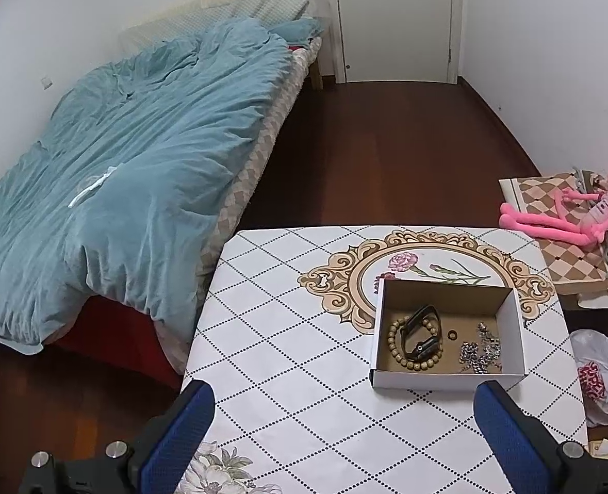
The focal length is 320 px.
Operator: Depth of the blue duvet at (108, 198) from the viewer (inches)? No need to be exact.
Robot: The camera is 18 inches from the blue duvet at (108, 198).
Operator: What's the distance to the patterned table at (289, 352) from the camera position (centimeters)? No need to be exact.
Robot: I'd say 41 centimeters.
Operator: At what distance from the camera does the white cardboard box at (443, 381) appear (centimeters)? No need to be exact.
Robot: The depth is 30 centimeters.
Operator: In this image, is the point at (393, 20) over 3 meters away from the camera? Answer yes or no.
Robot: No.
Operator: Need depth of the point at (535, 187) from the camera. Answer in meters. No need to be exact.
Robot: Its depth is about 0.84 meters.
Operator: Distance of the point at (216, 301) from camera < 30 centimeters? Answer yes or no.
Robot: No.
